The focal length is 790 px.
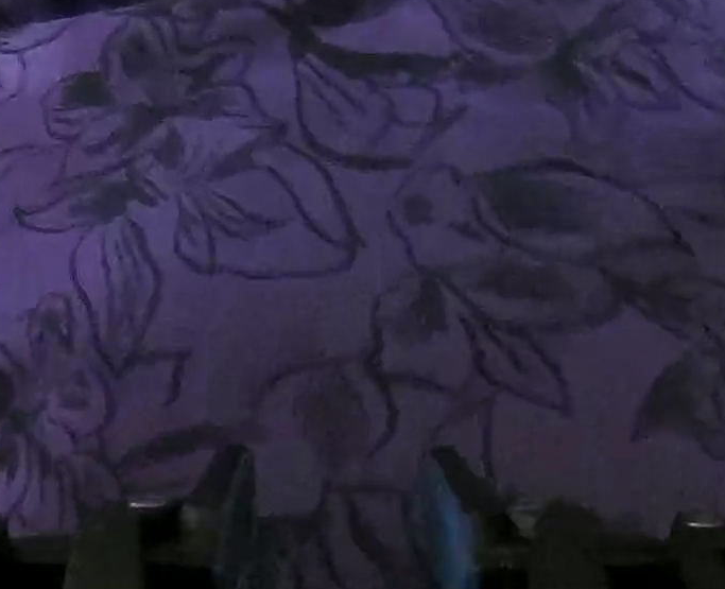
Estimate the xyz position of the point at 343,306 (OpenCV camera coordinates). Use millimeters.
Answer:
(-5, 3, 206)

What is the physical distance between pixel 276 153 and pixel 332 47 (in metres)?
0.054

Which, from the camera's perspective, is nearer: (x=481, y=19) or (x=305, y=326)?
(x=305, y=326)

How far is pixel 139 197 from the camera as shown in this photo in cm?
23.8

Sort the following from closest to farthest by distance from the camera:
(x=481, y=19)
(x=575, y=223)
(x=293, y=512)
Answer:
(x=293, y=512), (x=575, y=223), (x=481, y=19)

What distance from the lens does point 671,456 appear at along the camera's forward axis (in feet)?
0.555

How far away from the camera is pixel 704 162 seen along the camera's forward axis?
0.221 meters

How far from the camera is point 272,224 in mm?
225

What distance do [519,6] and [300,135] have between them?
0.323ft

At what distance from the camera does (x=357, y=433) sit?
0.602 feet

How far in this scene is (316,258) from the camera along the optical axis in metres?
0.216

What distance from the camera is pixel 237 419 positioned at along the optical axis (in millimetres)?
189

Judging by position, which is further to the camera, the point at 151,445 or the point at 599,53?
the point at 599,53

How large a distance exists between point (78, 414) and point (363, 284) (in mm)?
82

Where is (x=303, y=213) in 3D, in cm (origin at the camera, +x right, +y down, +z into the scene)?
(-1.7, -2.3, 22.6)

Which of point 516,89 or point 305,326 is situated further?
point 516,89

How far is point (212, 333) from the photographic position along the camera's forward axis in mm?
204

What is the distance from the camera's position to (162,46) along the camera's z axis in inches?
11.21

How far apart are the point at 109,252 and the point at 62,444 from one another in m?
0.062

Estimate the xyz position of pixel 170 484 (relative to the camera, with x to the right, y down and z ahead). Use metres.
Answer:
(-0.045, 0.045, 0.182)

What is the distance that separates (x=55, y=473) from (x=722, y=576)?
0.529 ft

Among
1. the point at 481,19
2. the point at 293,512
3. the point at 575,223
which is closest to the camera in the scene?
the point at 293,512
